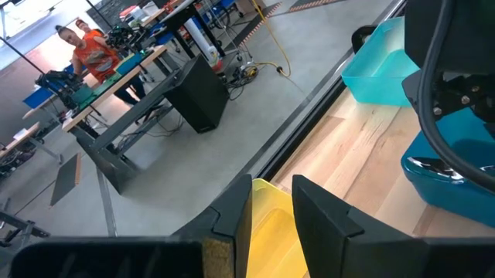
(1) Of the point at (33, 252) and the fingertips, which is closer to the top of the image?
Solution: the fingertips
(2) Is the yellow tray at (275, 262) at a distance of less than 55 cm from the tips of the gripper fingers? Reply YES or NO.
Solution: YES
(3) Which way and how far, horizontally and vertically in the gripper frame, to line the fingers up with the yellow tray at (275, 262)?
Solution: right by 2.5 cm / down by 21.9 cm
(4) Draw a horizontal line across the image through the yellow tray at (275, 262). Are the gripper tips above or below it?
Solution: above
